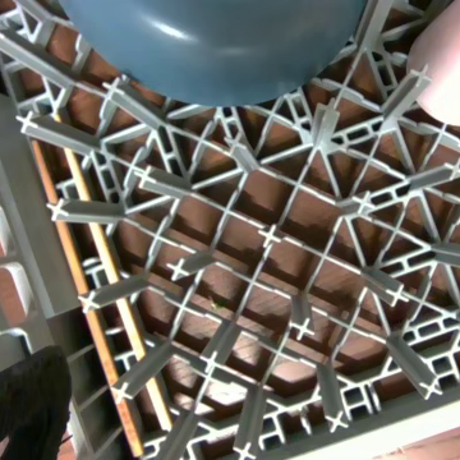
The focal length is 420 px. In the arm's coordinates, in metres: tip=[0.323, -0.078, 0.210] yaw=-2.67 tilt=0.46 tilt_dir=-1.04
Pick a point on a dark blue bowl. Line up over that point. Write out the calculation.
Dark blue bowl: pixel (216, 51)
Where the gripper would land: (289, 283)
Gap right in the image ≈ -0.040 m
Gap up in the image ≈ 0.134 m
Image right, in the arm's axes = (cos(yaw), sin(yaw)) = (cos(-2.67), sin(-2.67)) = (-0.891, -0.454)
Image up, in the arm's axes = (-sin(yaw), cos(yaw)) = (0.454, -0.891)
Move = gap right × image right + gap up × image up = -0.040 × (-0.891, -0.454) + 0.134 × (0.454, -0.891) = (0.096, -0.101) m
Target = tip + move = (0.323, -0.078) + (0.096, -0.101) = (0.419, -0.179) m
Length of the move = √(0.096² + (-0.101)²) = 0.139 m
Lined up to begin with (within 0.02 m)? 0.139 ≥ 0.02, so no
